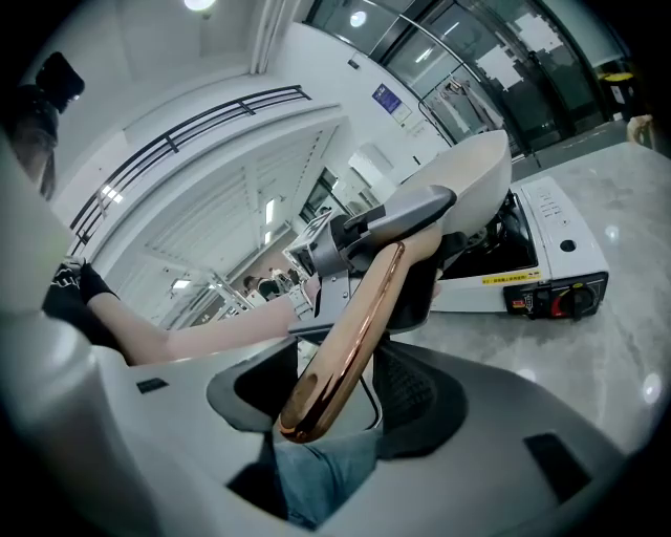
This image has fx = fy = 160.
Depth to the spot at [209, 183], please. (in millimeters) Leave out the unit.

1390

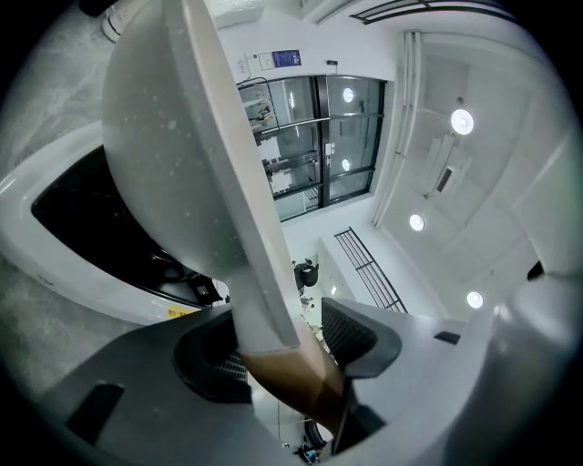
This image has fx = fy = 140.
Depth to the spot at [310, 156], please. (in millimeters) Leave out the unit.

2817

